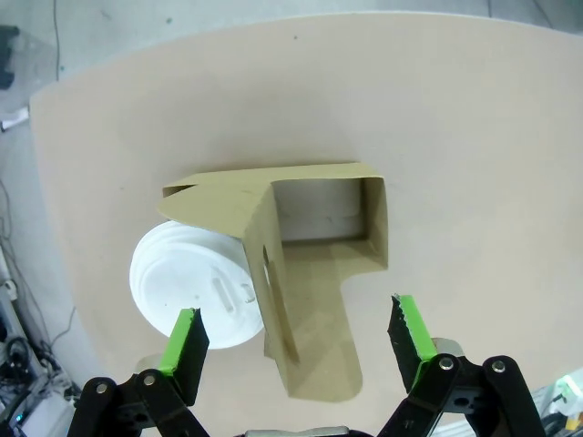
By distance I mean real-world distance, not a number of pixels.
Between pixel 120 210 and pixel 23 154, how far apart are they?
1.323 m

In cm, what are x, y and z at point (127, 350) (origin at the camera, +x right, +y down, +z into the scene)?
(-22.7, 17.6, 39.8)

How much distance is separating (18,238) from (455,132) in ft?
5.833

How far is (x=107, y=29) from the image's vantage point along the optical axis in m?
1.021

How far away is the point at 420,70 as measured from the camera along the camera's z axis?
312 mm

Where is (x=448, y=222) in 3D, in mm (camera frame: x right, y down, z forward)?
(182, -1, 353)

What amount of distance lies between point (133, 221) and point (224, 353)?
19.9 cm

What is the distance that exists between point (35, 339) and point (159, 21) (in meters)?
1.737

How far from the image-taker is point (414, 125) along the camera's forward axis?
0.327 m

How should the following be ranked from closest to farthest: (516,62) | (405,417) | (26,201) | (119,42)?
(405,417) < (516,62) < (119,42) < (26,201)

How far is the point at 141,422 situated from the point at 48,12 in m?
1.727

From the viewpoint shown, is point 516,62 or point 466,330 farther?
point 466,330

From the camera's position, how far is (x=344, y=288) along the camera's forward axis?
1.220 ft

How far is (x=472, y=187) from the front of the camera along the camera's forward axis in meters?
0.343

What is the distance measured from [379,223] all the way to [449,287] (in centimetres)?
14.5

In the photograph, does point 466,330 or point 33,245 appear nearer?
point 466,330

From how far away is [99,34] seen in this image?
40.31 inches

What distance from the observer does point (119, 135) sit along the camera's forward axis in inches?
12.98

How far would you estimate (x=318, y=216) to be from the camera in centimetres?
35.1

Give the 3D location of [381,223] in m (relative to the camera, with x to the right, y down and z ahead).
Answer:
(0.088, 0.000, 0.317)

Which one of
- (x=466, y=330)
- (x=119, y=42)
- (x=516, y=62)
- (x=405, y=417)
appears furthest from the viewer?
(x=119, y=42)

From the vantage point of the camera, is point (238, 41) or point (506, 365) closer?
point (506, 365)

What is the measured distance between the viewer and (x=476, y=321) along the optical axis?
387 mm
